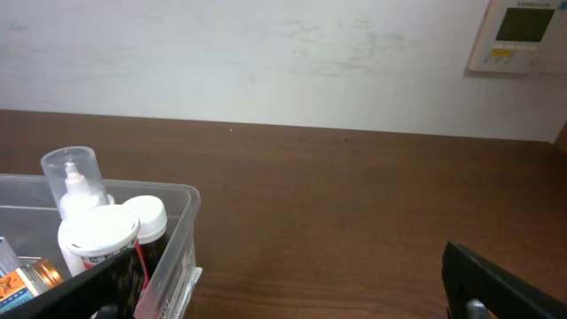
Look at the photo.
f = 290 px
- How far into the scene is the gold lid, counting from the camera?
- Around 24.1 cm
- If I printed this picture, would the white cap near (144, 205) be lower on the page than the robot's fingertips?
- No
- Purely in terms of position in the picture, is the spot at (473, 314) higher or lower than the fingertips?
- Lower
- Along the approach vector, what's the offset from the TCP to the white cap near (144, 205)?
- Around 9.4 cm
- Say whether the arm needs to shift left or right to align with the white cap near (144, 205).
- Left
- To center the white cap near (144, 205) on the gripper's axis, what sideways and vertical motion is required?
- Left by 9.5 cm, down by 4.0 cm
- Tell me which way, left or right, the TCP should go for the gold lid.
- Left
